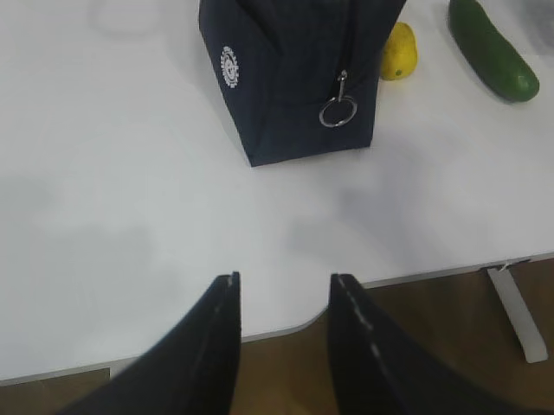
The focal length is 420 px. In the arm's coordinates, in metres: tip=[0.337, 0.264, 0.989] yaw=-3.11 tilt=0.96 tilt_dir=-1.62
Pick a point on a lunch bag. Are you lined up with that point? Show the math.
Lunch bag: at (294, 78)
Spot straight below the gripper: (246, 407)
Gap right in the image ≈ 0.018 m
Gap up in the image ≈ 0.193 m
Image right, in the arm's axes = (cos(yaw), sin(yaw)) = (cos(-3.11), sin(-3.11)) = (-1.000, -0.032)
Image up, in the arm's axes = (-sin(yaw), cos(yaw)) = (0.032, -1.000)
Move = gap right · image right + gap up · image up = 0.018 · (-1.000, -0.032) + 0.193 · (0.032, -1.000) = (-0.012, -0.194) m
Target = tip + move = (0.337, 0.264) + (-0.012, -0.194) = (0.325, 0.070) m
Length of the move = √((-0.012)² + (-0.194)²) = 0.194 m
Lined up (within 0.02 m)? 0.194 ≥ 0.02, so no
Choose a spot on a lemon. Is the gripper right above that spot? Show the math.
Lemon: at (399, 54)
Spot straight below the gripper: (246, 407)
Gap right in the image ≈ 0.137 m
Gap up in the image ≈ 0.317 m
Image right, in the arm's axes = (cos(yaw), sin(yaw)) = (cos(-3.11), sin(-3.11)) = (-1.000, -0.032)
Image up, in the arm's axes = (-sin(yaw), cos(yaw)) = (0.032, -1.000)
Move = gap right · image right + gap up · image up = 0.137 · (-1.000, -0.032) + 0.317 · (0.032, -1.000) = (-0.127, -0.321) m
Target = tip + move = (0.337, 0.264) + (-0.127, -0.321) = (0.210, -0.057) m
Length of the move = √((-0.127)² + (-0.321)²) = 0.345 m
Lined up (within 0.02 m)? 0.345 ≥ 0.02, so no
